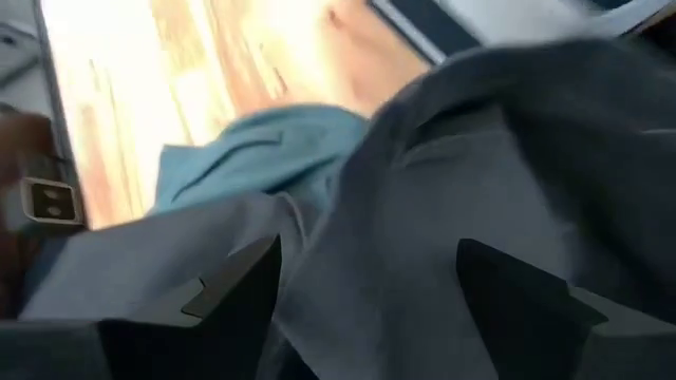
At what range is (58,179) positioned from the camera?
1.135 feet

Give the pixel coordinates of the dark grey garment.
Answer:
[401, 211]

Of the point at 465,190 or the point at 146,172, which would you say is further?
the point at 146,172

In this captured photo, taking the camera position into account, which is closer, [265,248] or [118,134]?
[265,248]

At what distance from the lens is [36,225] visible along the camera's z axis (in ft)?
0.978

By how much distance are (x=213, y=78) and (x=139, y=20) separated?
0.135m

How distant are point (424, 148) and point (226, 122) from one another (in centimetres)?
23.1

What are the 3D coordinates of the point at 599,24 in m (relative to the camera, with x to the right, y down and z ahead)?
(0.187, -0.120, 0.243)

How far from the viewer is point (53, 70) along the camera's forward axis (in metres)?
0.401

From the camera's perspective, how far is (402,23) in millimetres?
290

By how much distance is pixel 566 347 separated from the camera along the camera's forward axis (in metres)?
0.063

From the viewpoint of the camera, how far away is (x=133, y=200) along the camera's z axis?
33.2cm

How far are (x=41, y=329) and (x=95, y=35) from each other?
48.0 cm

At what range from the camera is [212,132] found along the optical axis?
321 mm

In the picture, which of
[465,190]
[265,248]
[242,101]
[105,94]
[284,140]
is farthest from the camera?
[105,94]

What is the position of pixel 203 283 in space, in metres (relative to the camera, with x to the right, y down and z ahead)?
(-0.029, 0.019, 0.071)

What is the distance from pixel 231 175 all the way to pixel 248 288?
0.140 metres

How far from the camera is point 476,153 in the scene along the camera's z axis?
14.4 cm
